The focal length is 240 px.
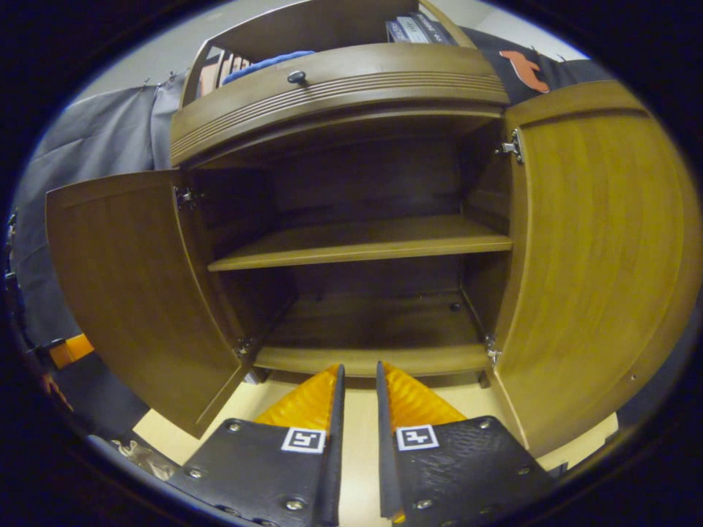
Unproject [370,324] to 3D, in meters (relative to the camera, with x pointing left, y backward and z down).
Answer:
(-0.048, -0.582, 0.178)

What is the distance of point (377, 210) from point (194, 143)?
427 mm

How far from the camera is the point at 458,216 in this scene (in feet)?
1.587

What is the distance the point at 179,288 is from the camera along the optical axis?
29.3 cm

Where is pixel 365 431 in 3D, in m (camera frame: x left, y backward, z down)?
(-0.024, -0.343, 0.369)

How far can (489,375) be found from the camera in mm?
358

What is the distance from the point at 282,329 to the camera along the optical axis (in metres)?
0.584

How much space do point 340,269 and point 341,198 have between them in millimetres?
248

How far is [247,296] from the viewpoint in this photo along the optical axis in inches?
18.97

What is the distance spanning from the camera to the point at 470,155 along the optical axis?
1.247 ft

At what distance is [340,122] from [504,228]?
0.958 feet

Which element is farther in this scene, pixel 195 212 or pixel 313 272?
pixel 313 272

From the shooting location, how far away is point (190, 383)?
26.3cm

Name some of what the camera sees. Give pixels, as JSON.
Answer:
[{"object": "dark knob", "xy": [296, 76]}, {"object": "brown shoe cabinet", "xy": [342, 88]}]

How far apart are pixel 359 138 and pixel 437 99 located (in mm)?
242

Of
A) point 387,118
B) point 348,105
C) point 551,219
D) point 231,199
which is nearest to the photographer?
point 551,219

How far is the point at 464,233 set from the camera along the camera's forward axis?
1.163 feet

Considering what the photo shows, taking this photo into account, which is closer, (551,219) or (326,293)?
(551,219)
